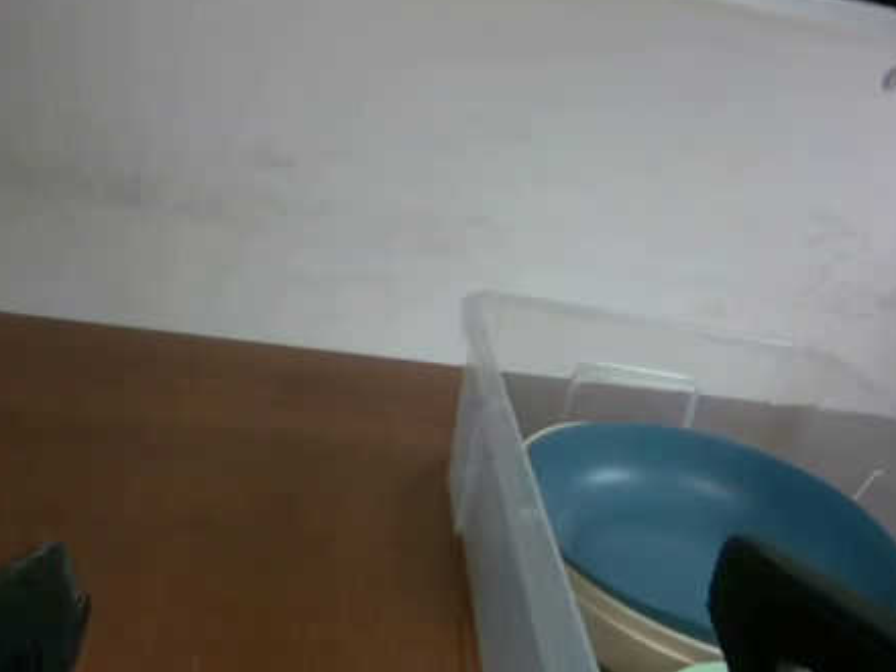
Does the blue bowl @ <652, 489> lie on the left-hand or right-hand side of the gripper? Right, I think.
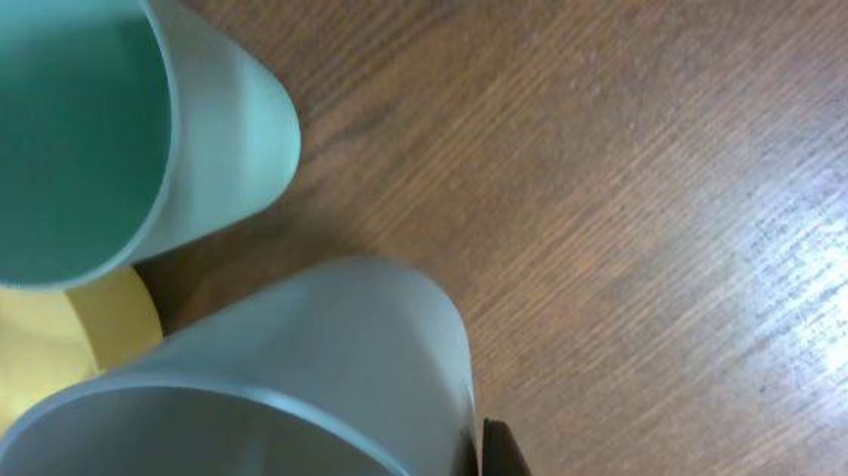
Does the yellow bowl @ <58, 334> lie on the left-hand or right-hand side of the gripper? Left, I think.
